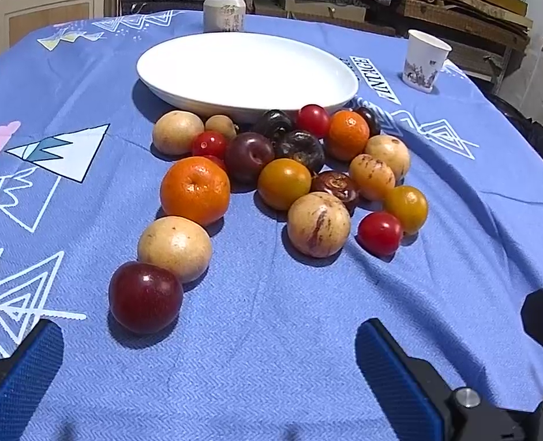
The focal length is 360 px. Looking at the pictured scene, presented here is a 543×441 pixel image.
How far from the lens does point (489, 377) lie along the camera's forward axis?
0.554 ft

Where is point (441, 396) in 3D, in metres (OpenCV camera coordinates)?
(0.043, 0.042, 0.072)

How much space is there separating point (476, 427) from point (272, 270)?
174 mm

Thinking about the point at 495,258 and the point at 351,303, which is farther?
the point at 495,258

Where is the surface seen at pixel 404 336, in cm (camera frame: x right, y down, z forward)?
(8.6, 7.1, 20.4)

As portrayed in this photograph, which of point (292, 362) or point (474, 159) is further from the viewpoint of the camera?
point (474, 159)

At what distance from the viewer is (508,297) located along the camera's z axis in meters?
0.234

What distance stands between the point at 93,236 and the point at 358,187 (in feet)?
0.667

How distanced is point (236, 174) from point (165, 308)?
129mm

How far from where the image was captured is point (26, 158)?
0.271m

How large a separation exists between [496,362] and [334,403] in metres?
0.124

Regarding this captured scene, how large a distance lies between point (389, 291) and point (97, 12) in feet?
4.704

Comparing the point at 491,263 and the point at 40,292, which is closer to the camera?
the point at 40,292

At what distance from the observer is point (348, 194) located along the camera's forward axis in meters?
0.264

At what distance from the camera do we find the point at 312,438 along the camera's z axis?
6.10 inches

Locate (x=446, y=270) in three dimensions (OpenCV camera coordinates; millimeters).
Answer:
(136, 37, 247)

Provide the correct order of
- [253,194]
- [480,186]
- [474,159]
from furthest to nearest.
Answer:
[474,159] → [480,186] → [253,194]

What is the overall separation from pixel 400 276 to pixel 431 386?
0.164m

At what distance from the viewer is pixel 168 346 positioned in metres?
0.178

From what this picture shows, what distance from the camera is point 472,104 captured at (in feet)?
1.670

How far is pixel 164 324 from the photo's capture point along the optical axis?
0.558 ft

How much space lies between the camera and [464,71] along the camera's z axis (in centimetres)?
138.4

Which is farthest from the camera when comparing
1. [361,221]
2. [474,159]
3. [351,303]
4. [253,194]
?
[474,159]
